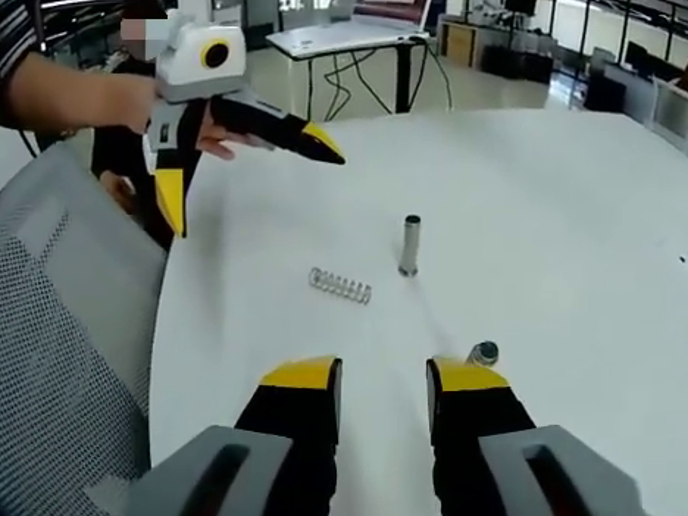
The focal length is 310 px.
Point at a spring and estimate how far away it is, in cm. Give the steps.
Position in the image: (352, 290)
Edge pixels: (308, 275), (371, 296)
Span in the image = √((371 - 308)² + (296 - 275)²) = 66 px
Physical span ≈ 5.9 cm
Depth = focal length × physical span / span in the image = 310 × 5.9 / 66 = 27.7 cm
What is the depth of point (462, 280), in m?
0.270
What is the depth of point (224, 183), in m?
0.395
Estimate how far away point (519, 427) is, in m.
0.063
